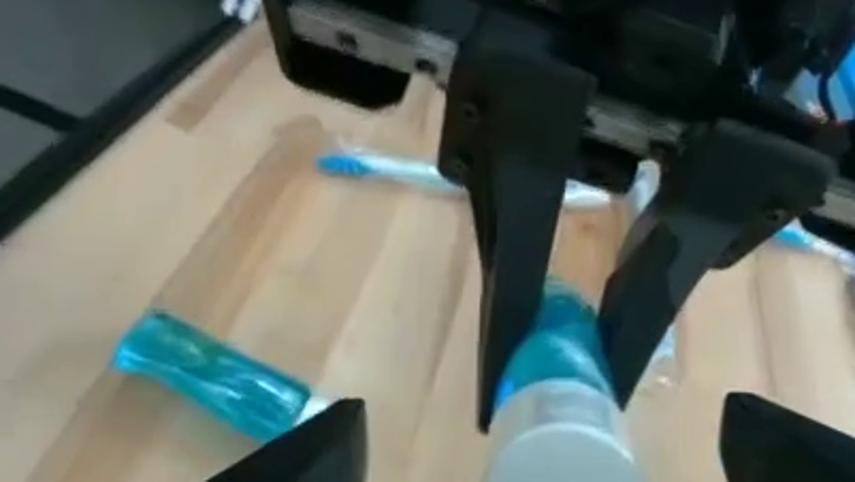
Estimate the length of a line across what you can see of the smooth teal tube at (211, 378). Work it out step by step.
Real size ≈ 2.4 cm
Opposite edges: (199, 403), (227, 346)
Apparent size = √((227 - 199)² + (403 - 346)²) = 64 px
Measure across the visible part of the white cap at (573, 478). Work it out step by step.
Real size ≈ 2.1 cm
Opposite edges: (485, 478), (642, 478)
Apparent size = 642 - 485 = 157 px
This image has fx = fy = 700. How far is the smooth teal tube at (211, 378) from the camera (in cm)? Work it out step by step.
Distance from the camera = focal length · real size / apparent size = 700 · 2.4 / 64 = 26.2 cm
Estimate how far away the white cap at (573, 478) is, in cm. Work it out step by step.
Distance from the camera = focal length · real size / apparent size = 700 · 2.1 / 157 = 9.4 cm
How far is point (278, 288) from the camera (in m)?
0.32
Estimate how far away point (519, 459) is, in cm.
9.3
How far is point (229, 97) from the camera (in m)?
0.39
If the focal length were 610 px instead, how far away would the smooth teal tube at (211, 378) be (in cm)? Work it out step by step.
Distance from the camera = focal length · real size / apparent size = 610 · 2.4 / 64 = 22.9 cm
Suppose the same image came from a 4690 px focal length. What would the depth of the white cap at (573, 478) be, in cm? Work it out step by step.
Distance from the camera = focal length · real size / apparent size = 4690 · 2.1 / 157 = 62.7 cm
